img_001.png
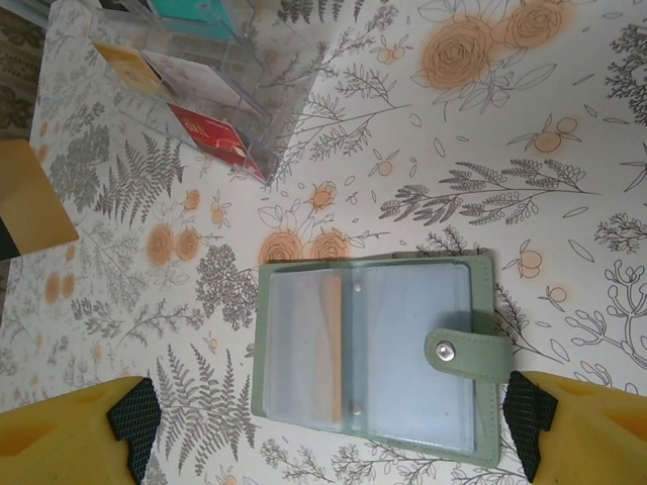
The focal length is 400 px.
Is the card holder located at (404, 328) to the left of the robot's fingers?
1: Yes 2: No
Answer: 2
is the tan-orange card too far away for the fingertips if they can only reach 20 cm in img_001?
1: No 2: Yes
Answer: 1
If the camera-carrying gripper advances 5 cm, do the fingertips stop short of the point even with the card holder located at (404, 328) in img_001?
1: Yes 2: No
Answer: 1
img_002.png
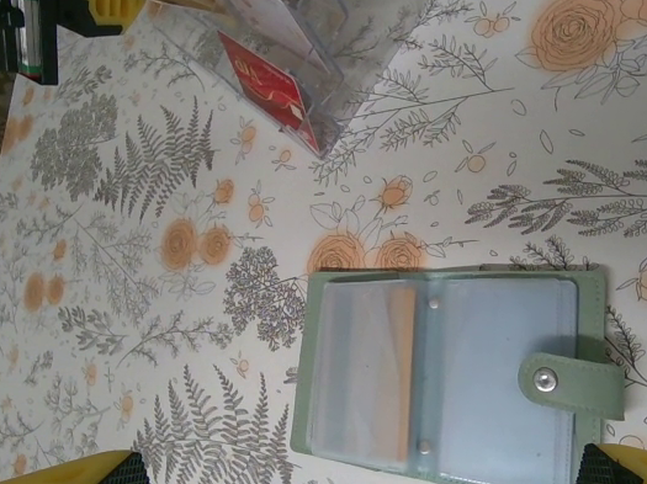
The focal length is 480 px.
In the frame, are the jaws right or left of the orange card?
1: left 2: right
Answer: 1
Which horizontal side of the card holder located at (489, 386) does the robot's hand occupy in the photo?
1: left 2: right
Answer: 1
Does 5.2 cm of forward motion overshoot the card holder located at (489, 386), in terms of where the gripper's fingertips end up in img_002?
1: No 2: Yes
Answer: 1
